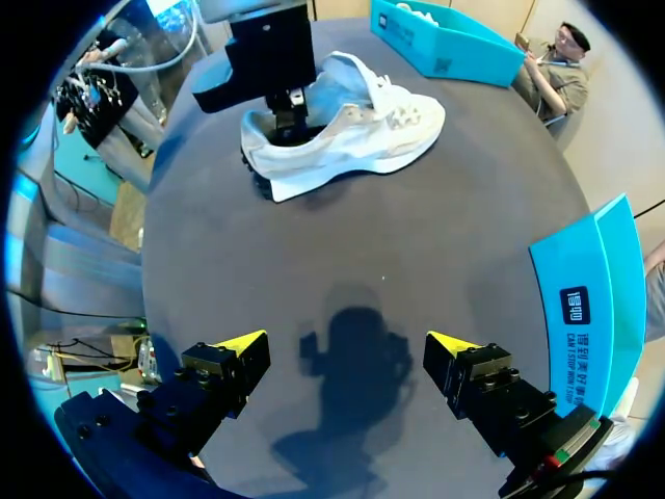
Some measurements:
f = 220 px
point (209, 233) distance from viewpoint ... 276 mm
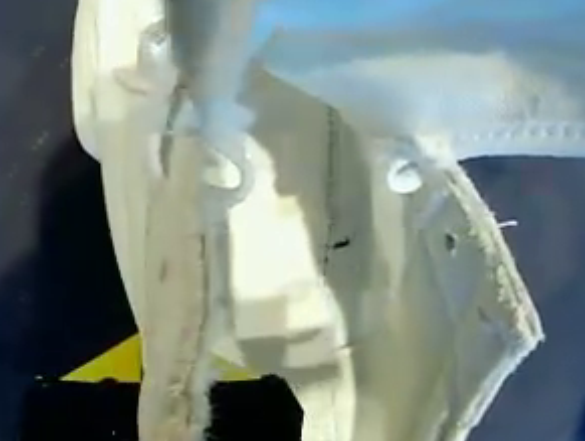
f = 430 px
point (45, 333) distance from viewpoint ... 139 mm
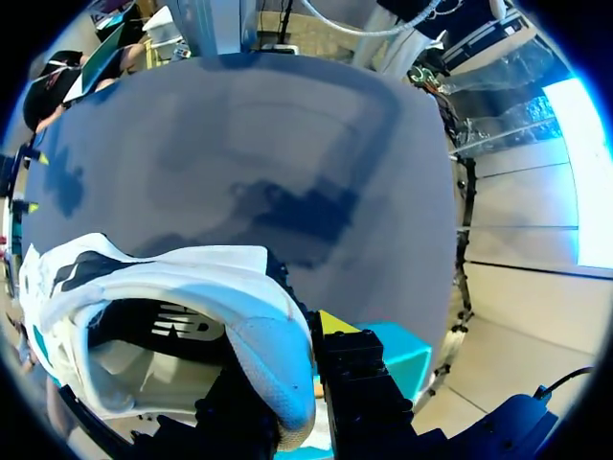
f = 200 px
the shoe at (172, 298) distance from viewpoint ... 71 mm
